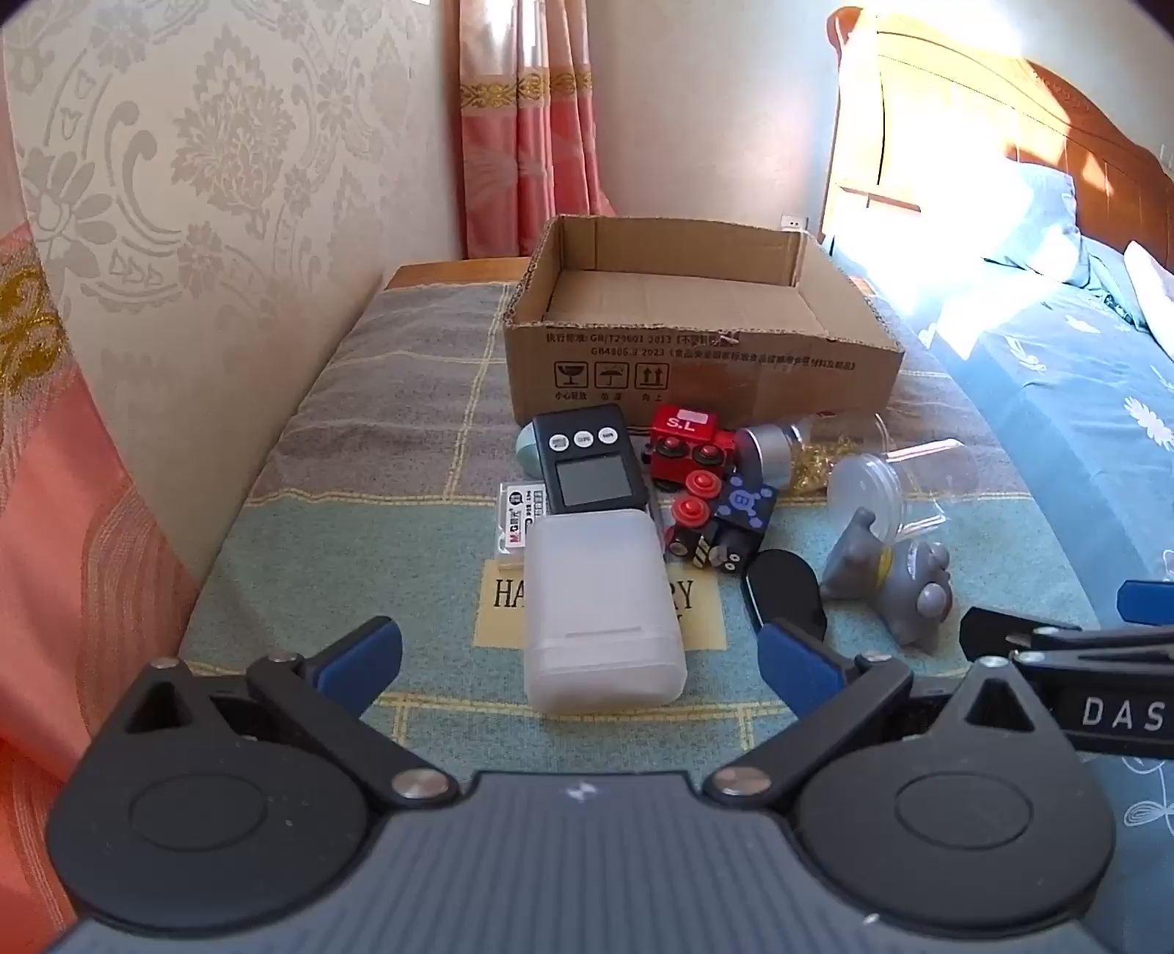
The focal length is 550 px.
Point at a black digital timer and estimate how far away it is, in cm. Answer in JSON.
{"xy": [588, 461], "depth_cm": 29.7}
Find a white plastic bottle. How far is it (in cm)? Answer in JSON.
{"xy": [605, 647], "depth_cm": 20.3}
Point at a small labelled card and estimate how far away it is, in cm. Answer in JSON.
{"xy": [499, 627], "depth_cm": 25.6}
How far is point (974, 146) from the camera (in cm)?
98.9
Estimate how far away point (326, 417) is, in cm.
36.3
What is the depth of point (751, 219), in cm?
142.6
